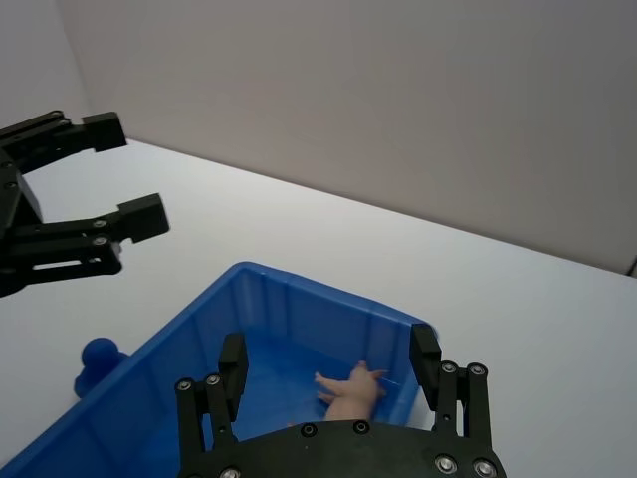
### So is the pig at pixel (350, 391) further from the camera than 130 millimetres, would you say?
Yes.

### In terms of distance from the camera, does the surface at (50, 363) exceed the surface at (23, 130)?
Yes.

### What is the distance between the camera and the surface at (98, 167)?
About 674 millimetres.

